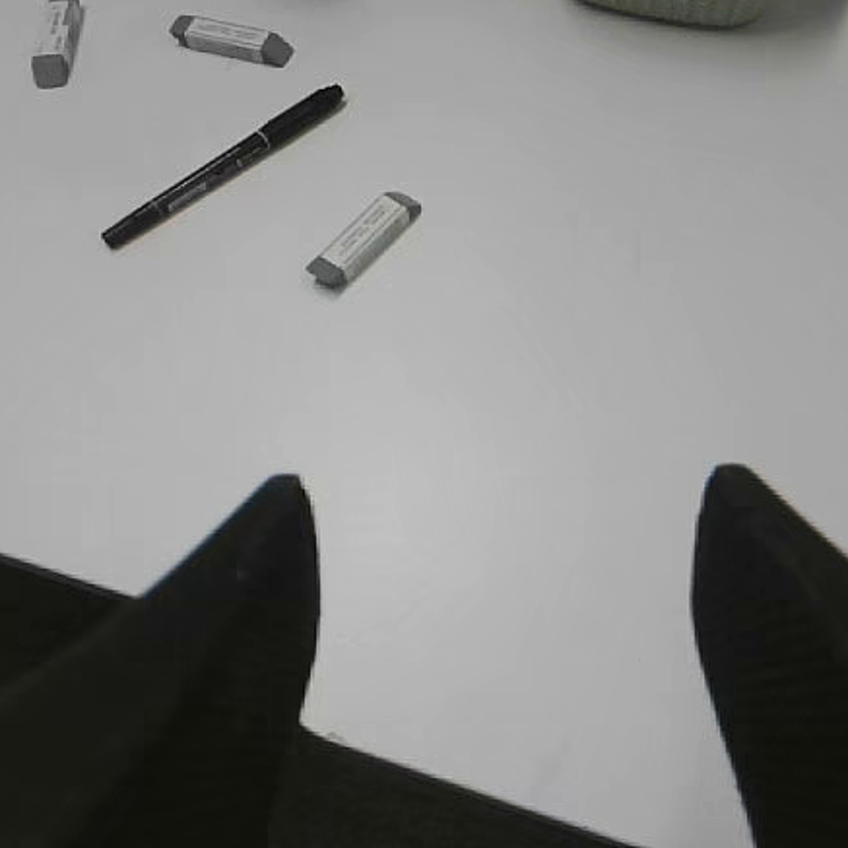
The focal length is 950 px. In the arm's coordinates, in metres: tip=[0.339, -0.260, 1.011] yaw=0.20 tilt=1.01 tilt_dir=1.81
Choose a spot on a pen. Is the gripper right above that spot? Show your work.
Pen: at (303, 115)
Spot straight below the gripper: (546, 807)
Error right in the picture ≈ -0.112 m
Error up in the picture ≈ 0.315 m
Picture right, in the arm's axes = (cos(yaw), sin(yaw)) = (cos(0.20), sin(0.20)) = (0.980, 0.199)
Picture up, in the arm's axes = (-sin(yaw), cos(yaw)) = (-0.199, 0.980)
Move = error right · picture right + error up · picture up = -0.112 · (0.980, 0.199) + 0.315 · (-0.199, 0.980) = (-0.172, 0.286) m
Target = tip + move = (0.339, -0.260) + (-0.172, 0.286) = (0.167, 0.026) m
Distance to move = √((-0.172)² + 0.286²) = 0.334 m
Lined up (within 0.02 m)? 0.334 ≥ 0.02, so no
